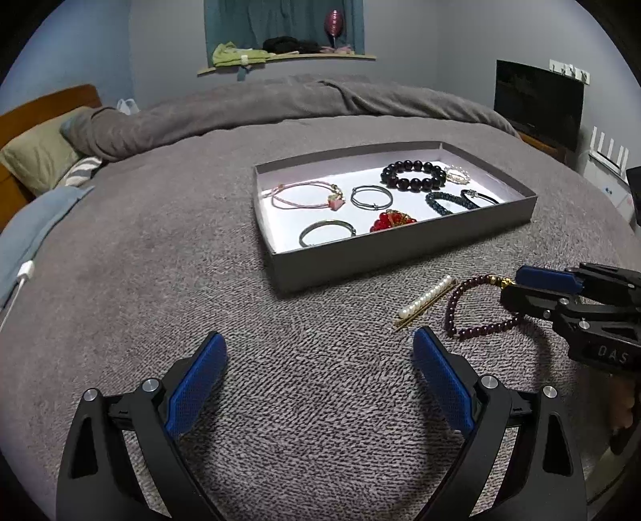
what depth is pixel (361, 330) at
13.6 centimetres from the camera.
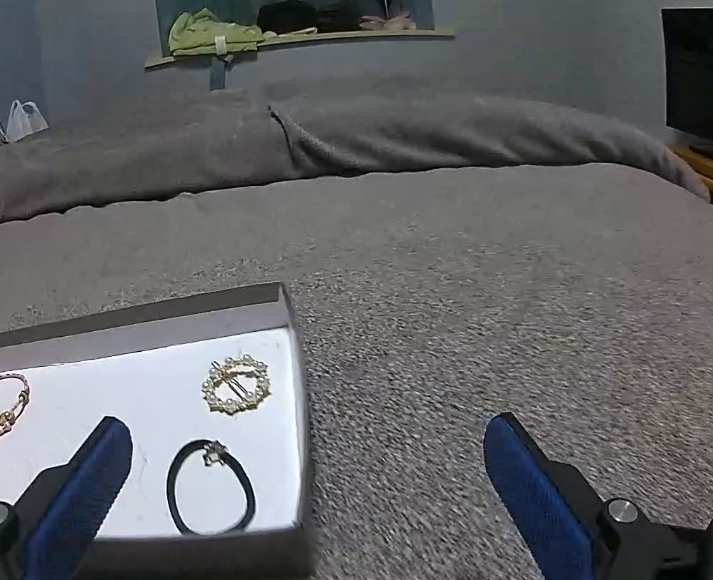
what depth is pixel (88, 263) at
47.5 centimetres from the camera.
